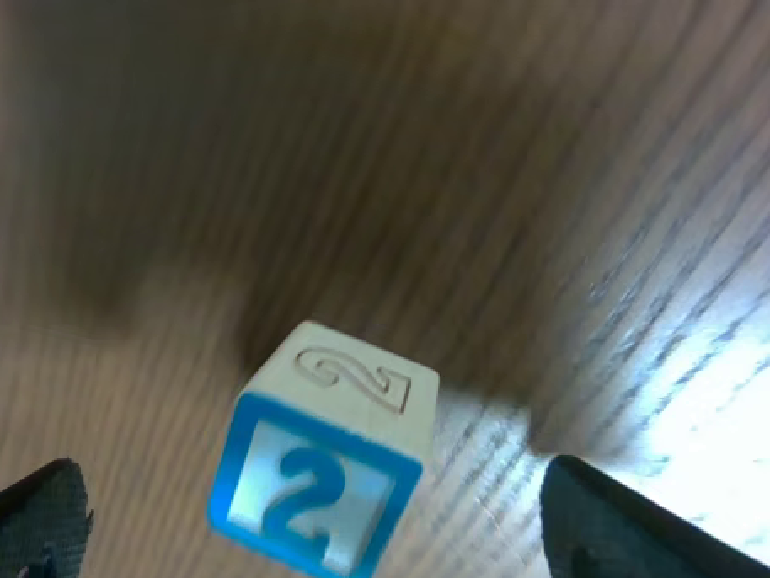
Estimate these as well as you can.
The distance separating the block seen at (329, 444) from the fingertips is 2.2 centimeters.
